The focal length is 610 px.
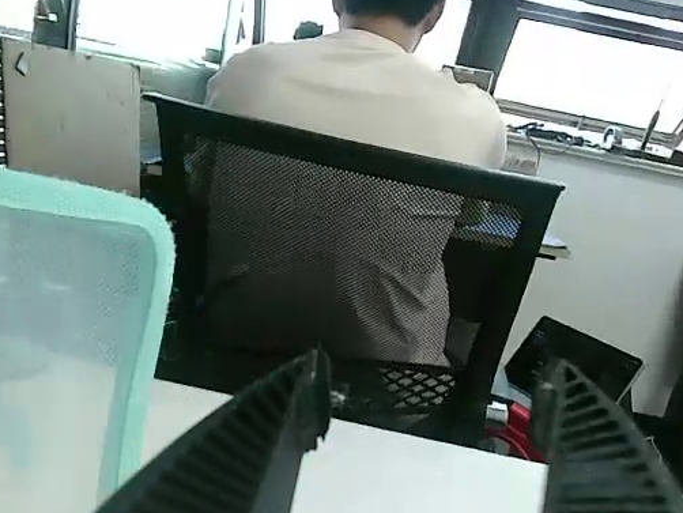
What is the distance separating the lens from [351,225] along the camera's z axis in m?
0.760

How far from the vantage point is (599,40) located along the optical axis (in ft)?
6.630

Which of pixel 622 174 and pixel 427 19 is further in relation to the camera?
pixel 622 174

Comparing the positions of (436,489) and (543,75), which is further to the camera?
(543,75)

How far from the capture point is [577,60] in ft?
6.705

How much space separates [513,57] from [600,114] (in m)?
0.356

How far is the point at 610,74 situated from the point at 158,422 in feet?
6.673

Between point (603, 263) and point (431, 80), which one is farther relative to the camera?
point (603, 263)

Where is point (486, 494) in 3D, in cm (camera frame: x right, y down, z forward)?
(10.8, 17.7, 44.8)

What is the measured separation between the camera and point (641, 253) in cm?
199.5

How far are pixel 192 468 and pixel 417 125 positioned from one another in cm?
73.7

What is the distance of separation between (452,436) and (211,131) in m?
0.488

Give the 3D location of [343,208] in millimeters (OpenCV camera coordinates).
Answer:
(3, -58, 754)

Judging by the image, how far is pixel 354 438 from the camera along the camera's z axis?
487 mm

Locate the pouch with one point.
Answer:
(38,306)

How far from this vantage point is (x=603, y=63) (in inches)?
80.17

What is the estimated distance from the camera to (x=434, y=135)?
80.0cm

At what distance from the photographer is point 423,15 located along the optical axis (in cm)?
85.7
